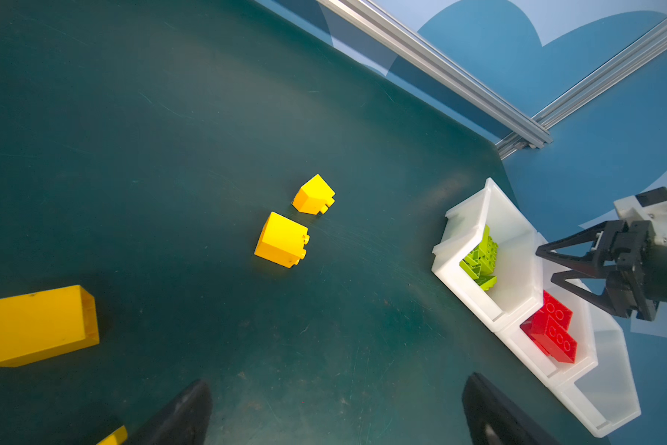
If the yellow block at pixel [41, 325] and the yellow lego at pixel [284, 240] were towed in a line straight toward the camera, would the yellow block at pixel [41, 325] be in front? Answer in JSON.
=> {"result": "yes"}
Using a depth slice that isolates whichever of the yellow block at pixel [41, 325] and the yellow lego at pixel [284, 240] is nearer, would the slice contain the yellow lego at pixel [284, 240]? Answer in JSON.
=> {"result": "no"}
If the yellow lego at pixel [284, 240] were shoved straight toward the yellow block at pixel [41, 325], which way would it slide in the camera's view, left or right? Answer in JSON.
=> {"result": "left"}
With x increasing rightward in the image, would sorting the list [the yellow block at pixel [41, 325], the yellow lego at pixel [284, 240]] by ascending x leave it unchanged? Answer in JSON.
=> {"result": "yes"}
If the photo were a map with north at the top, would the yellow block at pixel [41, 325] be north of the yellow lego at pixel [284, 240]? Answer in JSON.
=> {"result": "no"}
